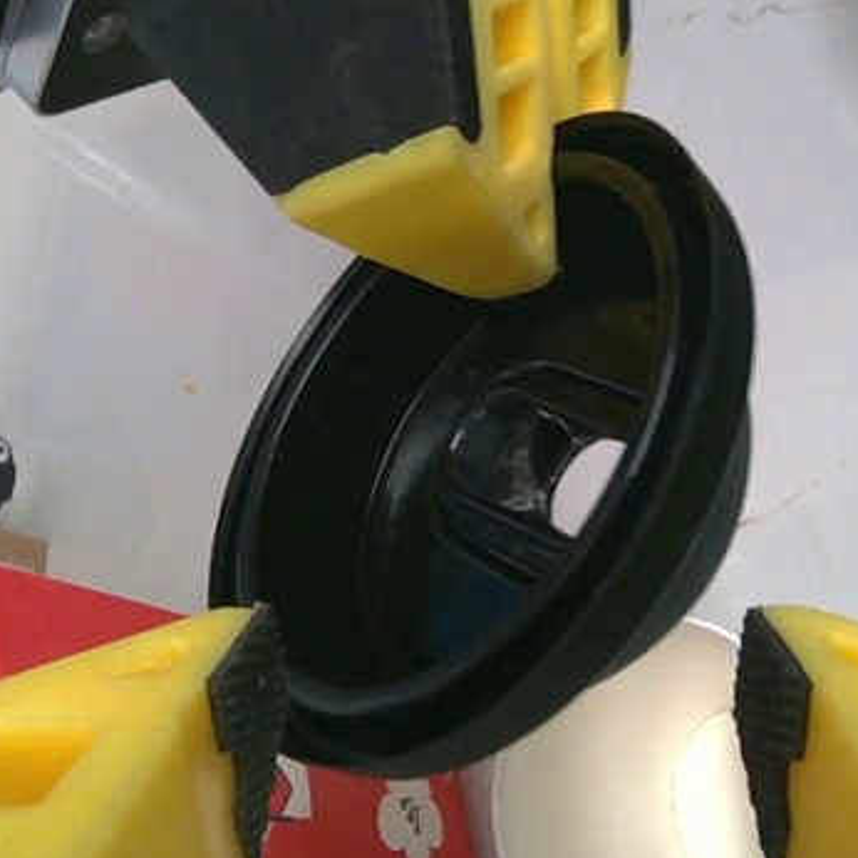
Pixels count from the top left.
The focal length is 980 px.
Input: Which way, and how far, should the hand shift sideways to be centered on the lid seen at (489, 445)? Answer in millimeters.
Output: left: 2 millimeters
